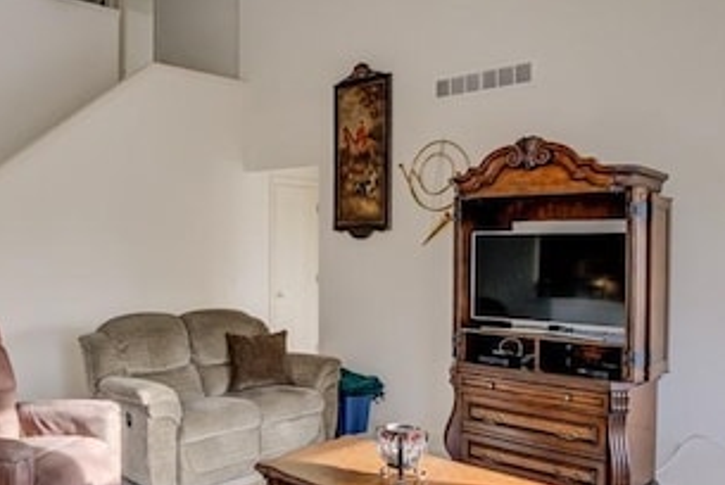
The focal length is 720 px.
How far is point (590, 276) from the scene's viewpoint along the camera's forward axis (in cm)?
398

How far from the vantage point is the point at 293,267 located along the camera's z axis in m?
6.74

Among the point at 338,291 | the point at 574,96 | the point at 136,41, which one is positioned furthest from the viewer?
the point at 136,41

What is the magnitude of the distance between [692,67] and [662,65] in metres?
0.16

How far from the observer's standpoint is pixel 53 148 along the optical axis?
502cm

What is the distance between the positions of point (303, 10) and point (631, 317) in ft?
11.8

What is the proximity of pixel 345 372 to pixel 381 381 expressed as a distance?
286 mm

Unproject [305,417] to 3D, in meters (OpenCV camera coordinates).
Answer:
(-0.39, 1.17, 4.69)

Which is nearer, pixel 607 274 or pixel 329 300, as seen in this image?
pixel 607 274

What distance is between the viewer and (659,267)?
3.97m

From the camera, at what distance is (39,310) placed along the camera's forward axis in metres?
4.88

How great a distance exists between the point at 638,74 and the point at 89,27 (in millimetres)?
4540

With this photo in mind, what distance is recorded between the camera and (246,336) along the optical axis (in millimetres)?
4998

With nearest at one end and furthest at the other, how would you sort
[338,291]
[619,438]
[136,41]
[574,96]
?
[619,438] → [574,96] → [338,291] → [136,41]

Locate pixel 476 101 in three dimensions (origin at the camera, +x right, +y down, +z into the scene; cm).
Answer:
(74, -92, 503)

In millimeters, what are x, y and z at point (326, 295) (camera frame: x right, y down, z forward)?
(-295, 434, 5672)

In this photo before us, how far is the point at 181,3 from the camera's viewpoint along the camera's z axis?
6944 millimetres

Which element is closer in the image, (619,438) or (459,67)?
(619,438)

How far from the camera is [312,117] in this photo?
5825 millimetres

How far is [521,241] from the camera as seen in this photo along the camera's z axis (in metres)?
4.23

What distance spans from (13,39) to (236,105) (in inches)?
74.2

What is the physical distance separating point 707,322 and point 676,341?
0.19 meters

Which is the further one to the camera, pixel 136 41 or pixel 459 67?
pixel 136 41
